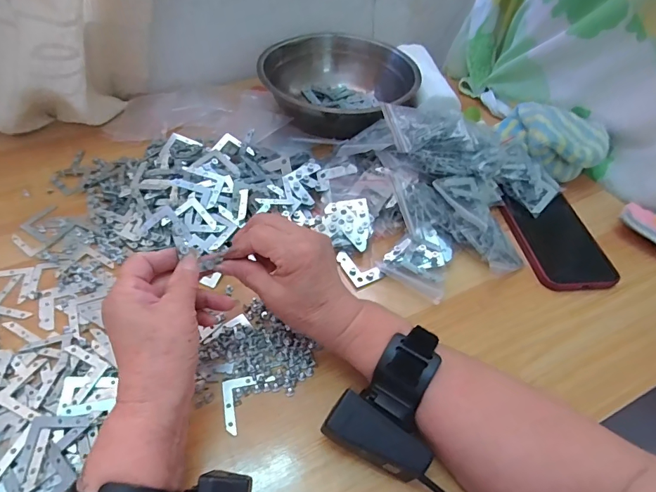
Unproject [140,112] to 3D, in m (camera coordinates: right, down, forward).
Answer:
(-0.261, -0.187, 0.550)

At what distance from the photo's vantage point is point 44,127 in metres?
0.53

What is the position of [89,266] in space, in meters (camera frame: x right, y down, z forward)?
(-0.235, 0.020, 0.385)

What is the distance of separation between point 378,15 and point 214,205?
0.48m

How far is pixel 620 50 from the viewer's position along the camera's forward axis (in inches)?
18.97

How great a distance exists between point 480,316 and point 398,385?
151 millimetres

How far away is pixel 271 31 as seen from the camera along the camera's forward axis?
0.66m

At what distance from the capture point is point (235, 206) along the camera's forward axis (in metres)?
0.42

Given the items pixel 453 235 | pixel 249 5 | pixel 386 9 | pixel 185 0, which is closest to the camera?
pixel 453 235

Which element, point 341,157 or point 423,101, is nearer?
point 341,157

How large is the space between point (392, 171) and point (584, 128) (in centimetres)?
25.7

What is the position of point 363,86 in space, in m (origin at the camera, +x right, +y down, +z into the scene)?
(0.053, -0.245, 0.634)

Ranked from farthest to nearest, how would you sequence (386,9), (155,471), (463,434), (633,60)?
(386,9)
(633,60)
(463,434)
(155,471)

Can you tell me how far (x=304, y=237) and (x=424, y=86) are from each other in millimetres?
386

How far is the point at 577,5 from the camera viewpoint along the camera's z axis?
493 millimetres

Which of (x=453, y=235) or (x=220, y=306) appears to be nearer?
(x=220, y=306)

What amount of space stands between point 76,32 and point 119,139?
138 millimetres

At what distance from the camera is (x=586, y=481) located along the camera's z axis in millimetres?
251

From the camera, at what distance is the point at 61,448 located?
276mm

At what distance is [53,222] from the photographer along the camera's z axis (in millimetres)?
421

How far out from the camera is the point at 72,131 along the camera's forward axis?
532 millimetres

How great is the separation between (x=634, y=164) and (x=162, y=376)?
567 mm

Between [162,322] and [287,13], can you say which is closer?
[162,322]
